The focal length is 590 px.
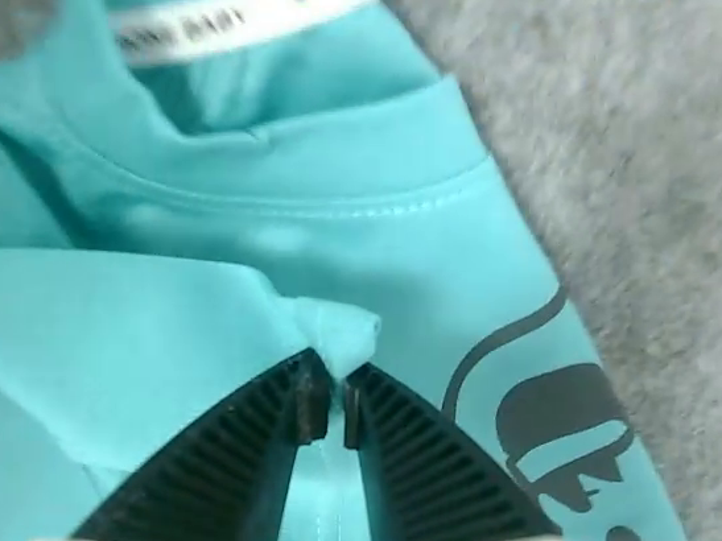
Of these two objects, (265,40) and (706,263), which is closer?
(265,40)

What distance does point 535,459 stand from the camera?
160mm

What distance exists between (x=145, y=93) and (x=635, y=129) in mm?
116

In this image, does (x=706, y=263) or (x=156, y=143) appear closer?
(x=156, y=143)

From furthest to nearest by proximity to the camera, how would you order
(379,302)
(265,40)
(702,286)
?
1. (702,286)
2. (379,302)
3. (265,40)

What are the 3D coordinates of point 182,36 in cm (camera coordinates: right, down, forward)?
(-3.5, -4.6, 11.7)

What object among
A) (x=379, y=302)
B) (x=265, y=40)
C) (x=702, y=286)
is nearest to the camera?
(x=265, y=40)

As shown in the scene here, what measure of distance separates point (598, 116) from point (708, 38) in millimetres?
32

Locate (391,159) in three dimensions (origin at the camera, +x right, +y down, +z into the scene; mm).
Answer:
(7, -24, 128)

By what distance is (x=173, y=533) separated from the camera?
80 mm

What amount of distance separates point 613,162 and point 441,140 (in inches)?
2.09

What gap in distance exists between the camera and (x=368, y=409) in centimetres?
11.3

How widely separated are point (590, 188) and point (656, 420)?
74mm

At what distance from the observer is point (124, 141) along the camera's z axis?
12.2 centimetres

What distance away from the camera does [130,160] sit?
125mm

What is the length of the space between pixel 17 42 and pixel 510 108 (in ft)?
0.374

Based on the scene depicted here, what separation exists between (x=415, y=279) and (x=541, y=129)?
5.0cm

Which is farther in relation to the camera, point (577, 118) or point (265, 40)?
point (577, 118)

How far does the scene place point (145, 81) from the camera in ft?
0.388

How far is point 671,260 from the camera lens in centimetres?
16.0

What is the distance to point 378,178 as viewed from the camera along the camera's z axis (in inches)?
5.12

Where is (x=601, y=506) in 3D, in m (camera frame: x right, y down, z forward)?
(0.067, 0.066, 0.166)

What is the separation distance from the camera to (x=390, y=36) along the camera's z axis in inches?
4.79
